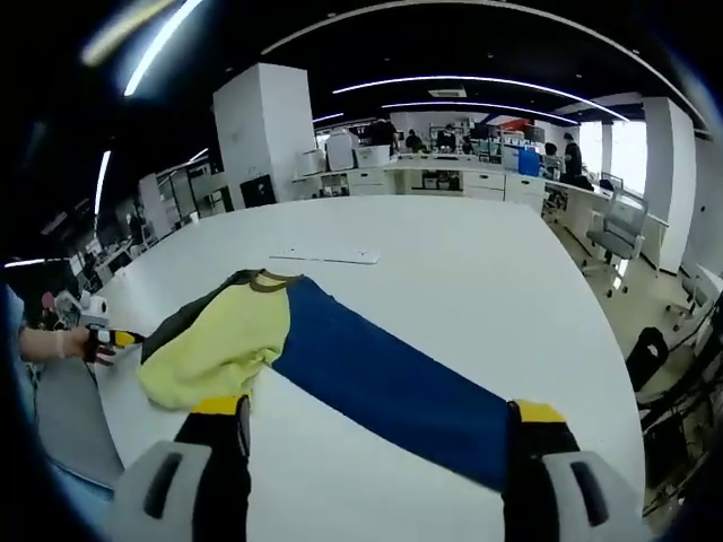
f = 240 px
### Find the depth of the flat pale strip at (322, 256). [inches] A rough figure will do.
21 inches

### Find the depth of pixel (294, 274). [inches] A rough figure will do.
19 inches

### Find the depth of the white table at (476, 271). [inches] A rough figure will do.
16 inches

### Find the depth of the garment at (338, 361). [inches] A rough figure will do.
11 inches

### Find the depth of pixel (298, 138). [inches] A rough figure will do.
101 inches

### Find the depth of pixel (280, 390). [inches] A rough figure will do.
10 inches

